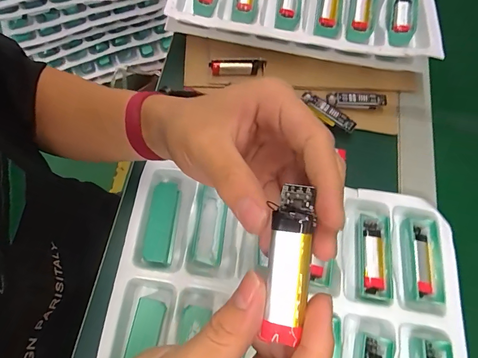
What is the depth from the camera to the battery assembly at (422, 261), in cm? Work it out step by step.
Edges: (420, 227), (426, 296)
True span across the line of sight ≈ 6.9 cm
Span in the image = sqrt((426 - 420)^2 + (296 - 227)^2) = 69 px
Focal length ≈ 340 px
Distance = focal length * true span / span in the image = 340 * 6.9 / 69 = 34.0 cm
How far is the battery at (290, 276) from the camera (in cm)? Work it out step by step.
Edges: (296, 184), (278, 343)
True span across the line of sight ≈ 7.0 cm
Span in the image = sqrt((296 - 278)^2 + (343 - 184)^2) = 160 px
Distance = focal length * true span / span in the image = 340 * 7.0 / 160 = 14.9 cm
